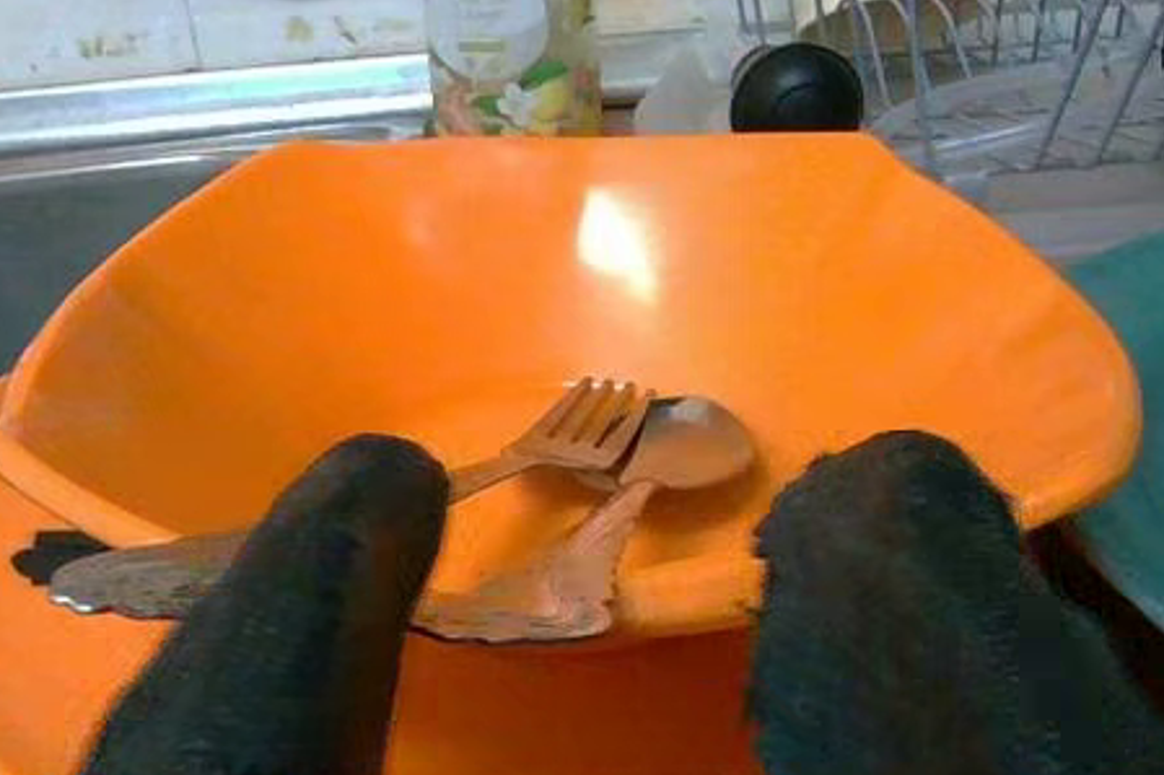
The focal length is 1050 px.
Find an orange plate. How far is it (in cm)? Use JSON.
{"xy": [421, 291], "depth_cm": 26.4}
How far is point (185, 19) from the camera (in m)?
0.584
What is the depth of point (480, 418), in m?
0.257
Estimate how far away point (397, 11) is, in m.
0.583
